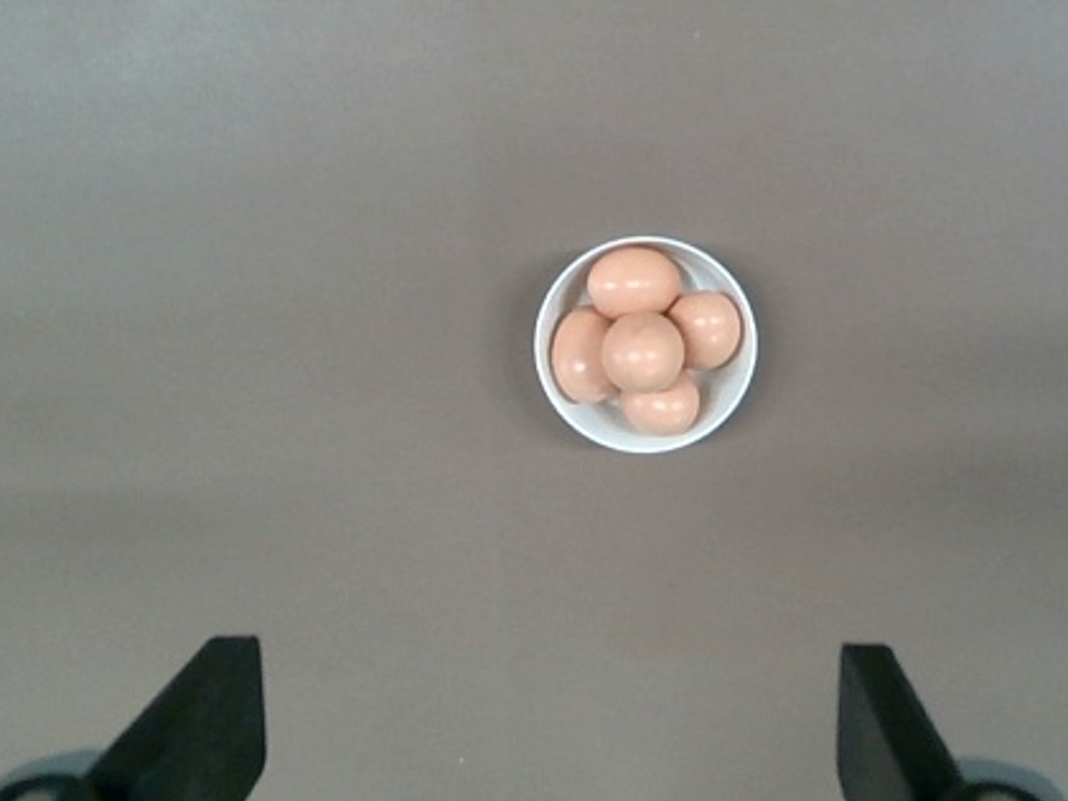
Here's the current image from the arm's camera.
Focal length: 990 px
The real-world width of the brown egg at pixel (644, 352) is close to 4.1 cm.
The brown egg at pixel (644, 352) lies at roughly 50.5 cm from the camera.
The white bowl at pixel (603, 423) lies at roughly 54.8 cm from the camera.
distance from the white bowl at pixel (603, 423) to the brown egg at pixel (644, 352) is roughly 6.4 cm
